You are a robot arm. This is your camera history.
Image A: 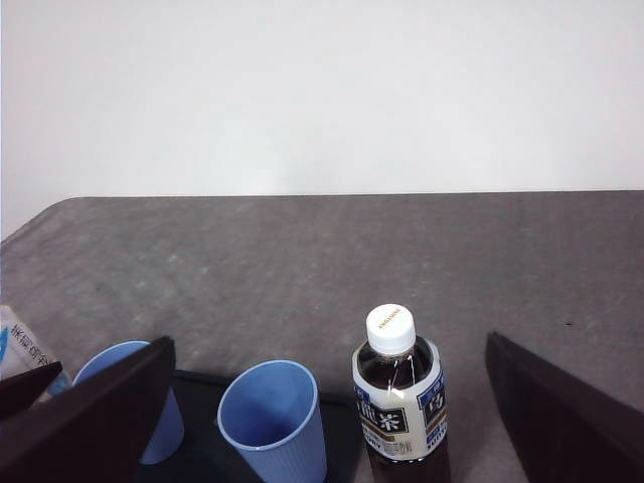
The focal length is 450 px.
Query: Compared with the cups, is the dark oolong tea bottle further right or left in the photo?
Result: right
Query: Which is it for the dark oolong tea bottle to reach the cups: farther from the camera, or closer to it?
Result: farther
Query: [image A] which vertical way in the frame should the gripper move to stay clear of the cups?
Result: up
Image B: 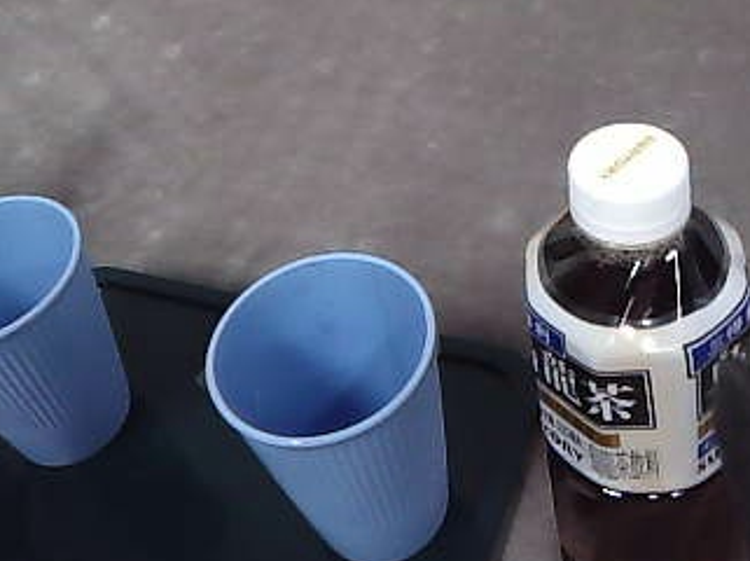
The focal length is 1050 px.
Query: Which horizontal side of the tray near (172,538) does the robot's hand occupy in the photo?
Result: right
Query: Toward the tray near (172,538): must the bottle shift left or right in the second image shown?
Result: left
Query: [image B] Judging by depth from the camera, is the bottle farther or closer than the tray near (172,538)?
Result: closer
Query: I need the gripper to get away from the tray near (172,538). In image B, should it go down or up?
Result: up
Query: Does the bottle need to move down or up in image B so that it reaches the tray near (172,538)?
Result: down
